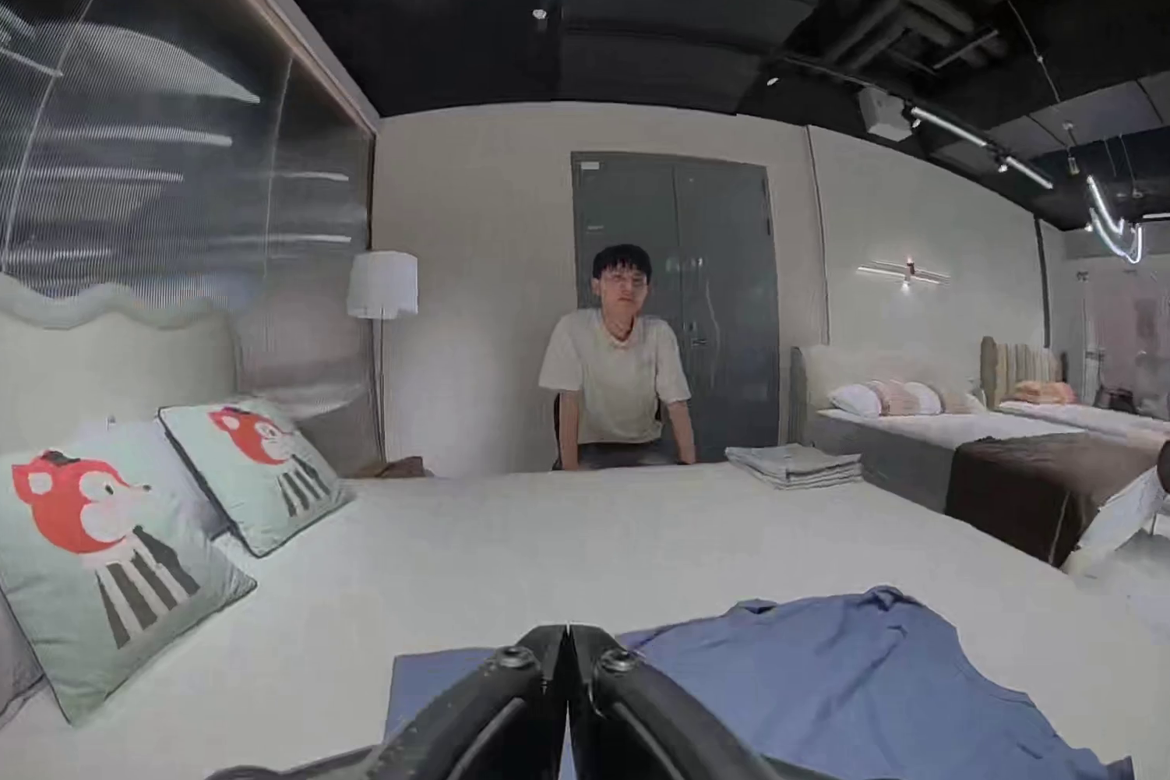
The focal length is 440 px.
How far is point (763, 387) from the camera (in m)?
2.961
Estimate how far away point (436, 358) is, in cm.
268.5
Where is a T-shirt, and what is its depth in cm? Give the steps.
Position in the image: (615, 381)
Opposite edges: (540, 376), (683, 374)
Apparent size = √((683 − 540)² + (376 − 374)²) = 143 px
True size ≈ 49.2 cm
Depth = focal length × true size ÷ apparent size = 440 × 49.2 ÷ 143 = 151.4 cm
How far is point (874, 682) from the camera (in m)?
0.353
